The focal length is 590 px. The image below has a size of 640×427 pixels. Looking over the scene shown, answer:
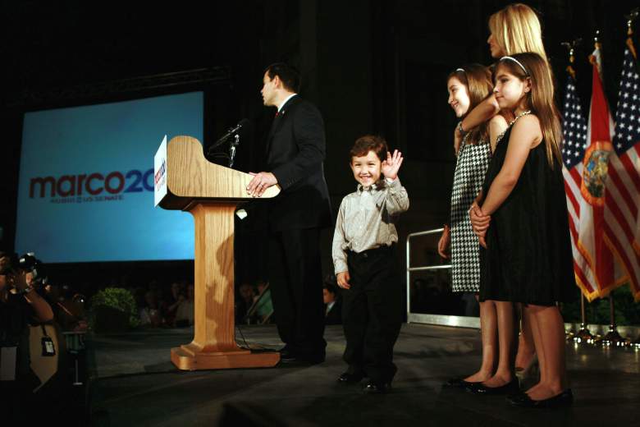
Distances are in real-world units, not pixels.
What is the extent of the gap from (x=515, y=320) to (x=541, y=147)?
0.63 m

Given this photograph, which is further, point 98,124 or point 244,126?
point 98,124

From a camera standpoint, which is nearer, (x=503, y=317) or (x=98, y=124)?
(x=503, y=317)

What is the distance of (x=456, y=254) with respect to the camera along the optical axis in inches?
96.8

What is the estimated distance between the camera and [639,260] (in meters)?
4.55

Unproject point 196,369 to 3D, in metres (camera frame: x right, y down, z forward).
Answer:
(-0.51, 0.64, 2.44)

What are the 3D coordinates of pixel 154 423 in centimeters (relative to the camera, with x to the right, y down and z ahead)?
(-42, 54, 151)

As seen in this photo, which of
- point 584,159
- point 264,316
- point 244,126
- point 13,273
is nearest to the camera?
point 244,126

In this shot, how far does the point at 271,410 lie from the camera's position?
163 centimetres

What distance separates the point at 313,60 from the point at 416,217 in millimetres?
3279

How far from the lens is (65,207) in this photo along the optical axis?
928 cm

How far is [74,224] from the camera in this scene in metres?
9.16

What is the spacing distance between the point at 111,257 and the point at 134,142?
1.79 meters

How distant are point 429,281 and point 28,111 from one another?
713 centimetres

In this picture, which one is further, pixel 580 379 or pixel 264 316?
pixel 264 316

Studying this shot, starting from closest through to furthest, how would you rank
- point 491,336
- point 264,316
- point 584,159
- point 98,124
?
point 491,336, point 584,159, point 264,316, point 98,124

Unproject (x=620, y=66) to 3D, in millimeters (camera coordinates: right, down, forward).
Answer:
(4991, -2444, 9812)

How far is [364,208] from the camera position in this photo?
220 cm

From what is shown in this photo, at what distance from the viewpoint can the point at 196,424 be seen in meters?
1.49

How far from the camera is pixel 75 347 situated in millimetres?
3445

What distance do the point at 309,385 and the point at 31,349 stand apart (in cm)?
175

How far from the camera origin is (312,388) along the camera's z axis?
6.57 feet

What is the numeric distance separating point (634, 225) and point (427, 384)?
332 centimetres
